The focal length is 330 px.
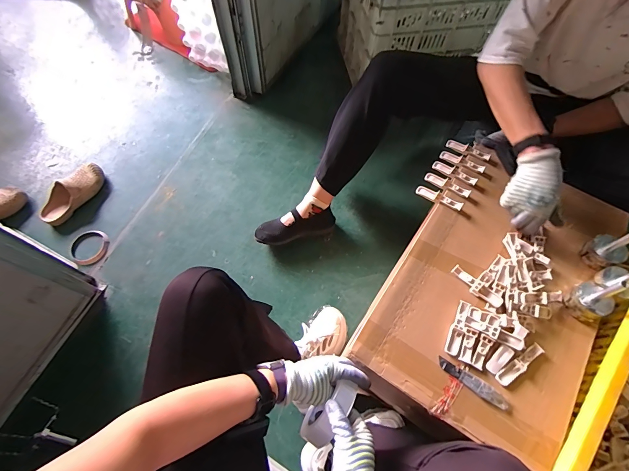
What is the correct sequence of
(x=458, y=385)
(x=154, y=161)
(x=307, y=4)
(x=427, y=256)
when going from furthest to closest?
(x=307, y=4), (x=154, y=161), (x=427, y=256), (x=458, y=385)

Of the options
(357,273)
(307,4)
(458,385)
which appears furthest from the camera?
(307,4)

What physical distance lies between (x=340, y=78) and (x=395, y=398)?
3.781ft

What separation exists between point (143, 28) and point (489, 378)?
1.558 meters

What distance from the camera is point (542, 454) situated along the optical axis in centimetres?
51.3

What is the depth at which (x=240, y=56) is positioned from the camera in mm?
1110

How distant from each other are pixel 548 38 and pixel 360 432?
87.1cm

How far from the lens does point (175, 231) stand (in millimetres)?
1019

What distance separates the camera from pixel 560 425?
53.1 cm

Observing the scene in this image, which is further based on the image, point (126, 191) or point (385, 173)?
point (385, 173)

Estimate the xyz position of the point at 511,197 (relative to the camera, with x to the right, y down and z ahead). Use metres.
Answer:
(0.378, -0.072, 0.627)

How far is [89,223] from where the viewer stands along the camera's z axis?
1017mm

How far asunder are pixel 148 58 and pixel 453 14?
1096 millimetres

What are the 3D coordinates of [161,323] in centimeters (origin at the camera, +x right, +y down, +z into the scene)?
(-24.0, 13.8, 51.2)

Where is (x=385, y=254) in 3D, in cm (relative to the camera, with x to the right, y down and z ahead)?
(21.8, 6.0, 101.3)

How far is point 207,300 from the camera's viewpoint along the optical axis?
0.518m

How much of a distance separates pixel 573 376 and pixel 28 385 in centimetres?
120.6

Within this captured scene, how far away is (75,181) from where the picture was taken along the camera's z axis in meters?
0.964

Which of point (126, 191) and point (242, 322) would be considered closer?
point (242, 322)

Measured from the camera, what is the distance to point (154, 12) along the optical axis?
1.187 m

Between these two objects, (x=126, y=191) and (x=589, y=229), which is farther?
(x=126, y=191)

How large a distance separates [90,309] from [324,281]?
0.661 meters

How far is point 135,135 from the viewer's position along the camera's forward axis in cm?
110.6
